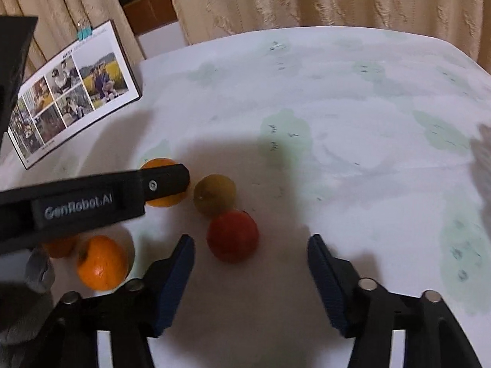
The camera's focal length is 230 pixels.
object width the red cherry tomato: 29 millimetres
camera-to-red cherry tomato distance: 121 millimetres
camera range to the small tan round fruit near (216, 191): 142 millimetres
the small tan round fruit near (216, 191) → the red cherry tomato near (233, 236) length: 33 millimetres
